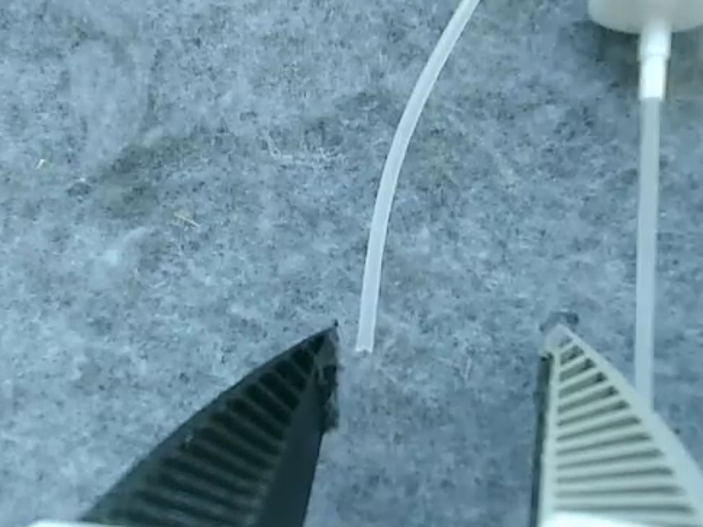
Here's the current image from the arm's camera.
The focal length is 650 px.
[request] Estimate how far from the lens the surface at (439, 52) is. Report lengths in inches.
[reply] The surface at (439, 52) sits about 6 inches away.
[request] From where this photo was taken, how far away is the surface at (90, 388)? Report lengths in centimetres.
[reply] I'd estimate 16 centimetres.
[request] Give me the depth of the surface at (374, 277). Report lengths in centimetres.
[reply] Somewhere near 16 centimetres.
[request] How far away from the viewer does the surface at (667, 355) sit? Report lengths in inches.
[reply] Maybe 6 inches.
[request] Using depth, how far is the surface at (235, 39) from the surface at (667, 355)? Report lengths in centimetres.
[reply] Around 13 centimetres, point to point.
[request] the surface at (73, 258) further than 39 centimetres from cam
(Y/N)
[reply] N.
